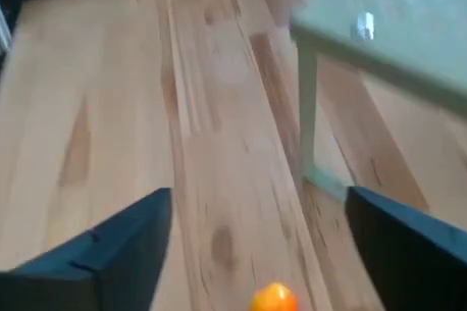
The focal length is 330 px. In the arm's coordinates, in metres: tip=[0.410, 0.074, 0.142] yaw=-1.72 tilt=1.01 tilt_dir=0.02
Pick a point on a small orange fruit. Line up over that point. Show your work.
Small orange fruit: at (273, 303)
Where the gripper would land: (305, 291)
Error right in the image: about -0.018 m
Error up in the image: about -0.011 m
Image right, in the arm's axes = (cos(yaw), sin(yaw)) = (cos(-1.72), sin(-1.72)) = (-0.149, -0.989)
Image up, in the arm's axes = (-sin(yaw), cos(yaw)) = (0.989, -0.149)
Move = error right * image right + error up * image up = -0.018 * (-0.149, -0.989) + (-0.011) * (0.989, -0.149) = (-0.008, 0.019) m
New position = tip + move = (0.410, 0.074) + (-0.008, 0.019) = (0.402, 0.093) m
Distance to move = sqrt((-0.008)^2 + 0.019^2) = 0.021 m
Lined up to begin with (within 0.02 m)? 0.021 >= 0.02, so no
